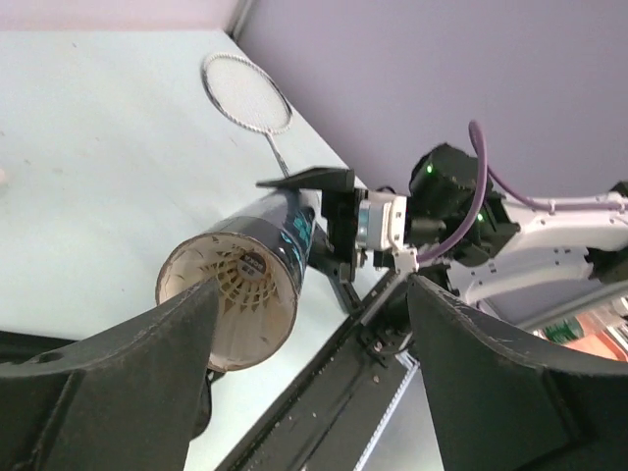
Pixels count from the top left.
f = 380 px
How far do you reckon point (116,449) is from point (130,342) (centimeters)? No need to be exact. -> 2cm.
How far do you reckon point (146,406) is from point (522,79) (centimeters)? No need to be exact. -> 82cm.
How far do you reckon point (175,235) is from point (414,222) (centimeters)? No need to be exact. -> 35cm.
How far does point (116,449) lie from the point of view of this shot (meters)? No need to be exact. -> 0.07m.
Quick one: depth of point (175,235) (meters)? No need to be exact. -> 0.56m.
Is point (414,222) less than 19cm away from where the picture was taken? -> No.
